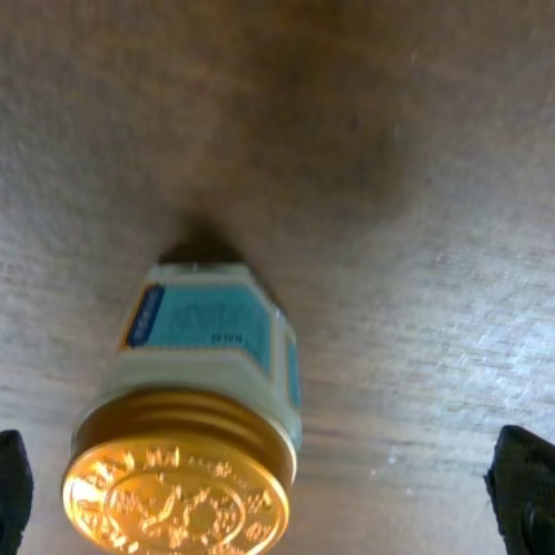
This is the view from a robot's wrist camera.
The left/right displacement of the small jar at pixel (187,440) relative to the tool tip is 1 centimeter left.
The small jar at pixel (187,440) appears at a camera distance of 8 centimeters.
